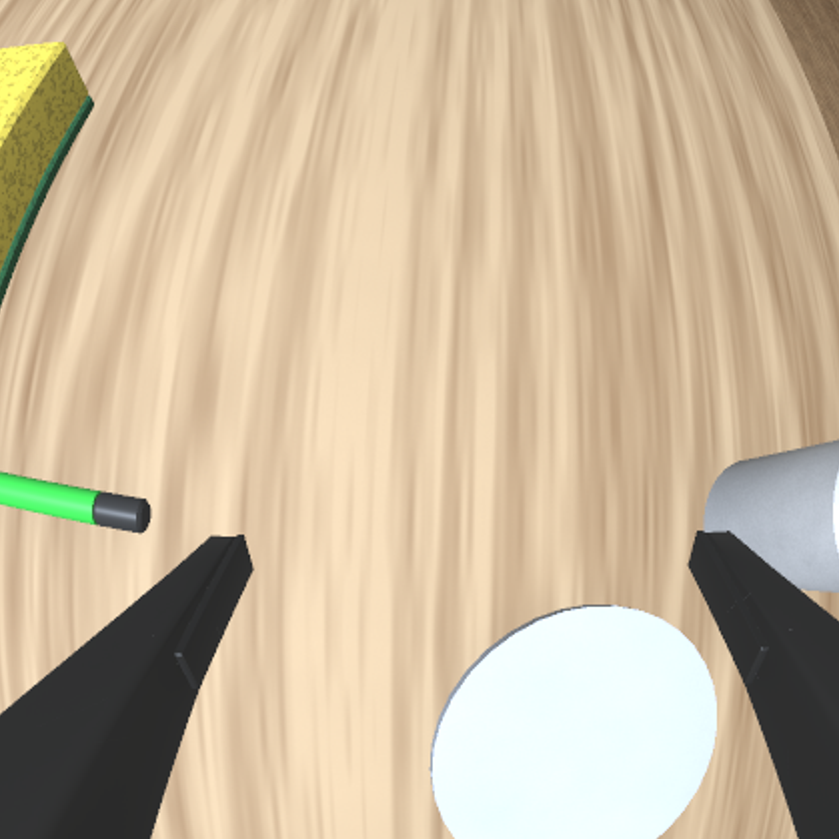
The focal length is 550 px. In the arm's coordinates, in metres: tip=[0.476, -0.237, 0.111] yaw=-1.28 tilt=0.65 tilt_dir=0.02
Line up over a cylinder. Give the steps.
Cylinder: pixel (825, 513)
Spot straight below the gripper: (430, 545)
Offset right in the picture ≈ 0.087 m
Offset up in the picture ≈ 0.005 m
Picture right, in the arm's axes = (cos(yaw), sin(yaw)) = (cos(-1.28), sin(-1.28)) = (0.287, -0.958)
Picture up, in the arm's axes = (-sin(yaw), cos(yaw)) = (0.958, 0.287)
Move = offset right * picture right + offset up * picture up = 0.087 * (0.287, -0.958) + 0.005 * (0.958, 0.287) = (0.030, -0.082) m
Goal = tip + move = (0.476, -0.237) + (0.030, -0.082) = (0.506, -0.319) m
Distance to move = sqrt(0.030^2 + (-0.082)^2) = 0.087 m
Lined up to begin with (within 0.02 m)? 0.087 >= 0.02, so no
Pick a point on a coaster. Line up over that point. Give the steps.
Coaster: pixel (573, 741)
Spot straight below the gripper: (430, 545)
Offset right in the picture ≈ 0.040 m
Offset up in the picture ≈ -0.060 m
Picture right, in the arm's axes = (cos(yaw), sin(yaw)) = (cos(-1.28), sin(-1.28)) = (0.287, -0.958)
Picture up, in the arm's axes = (-sin(yaw), cos(yaw)) = (0.958, 0.287)
Move = offset right * picture right + offset up * picture up = 0.040 * (0.287, -0.958) + (-0.060) * (0.958, 0.287) = (-0.046, -0.056) m
Goal = tip + move = (0.476, -0.237) + (-0.046, -0.056) = (0.430, -0.293) m
Distance to move = sqrt((-0.046)^2 + (-0.056)^2) = 0.072 m
Lined up to begin with (within 0.02 m)? 0.072 >= 0.02, so no
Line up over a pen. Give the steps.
Pen: pixel (1, 487)
Spot straight below the gripper: (430, 545)
Offset right in the picture ≈ -0.126 m
Offset up in the picture ≈ 0.011 m
Picture right, in the arm's axes = (cos(yaw), sin(yaw)) = (cos(-1.28), sin(-1.28)) = (0.287, -0.958)
Picture up, in the arm's axes = (-sin(yaw), cos(yaw)) = (0.958, 0.287)
Move = offset right * picture right + offset up * picture up = -0.126 * (0.287, -0.958) + 0.011 * (0.958, 0.287) = (-0.026, 0.124) m
Goal = tip + move = (0.476, -0.237) + (-0.026, 0.124) = (0.450, -0.113) m
Distance to move = sqrt((-0.026)^2 + 0.124^2) = 0.127 m
Lined up to begin with (within 0.02 m)? 0.127 >= 0.02, so no
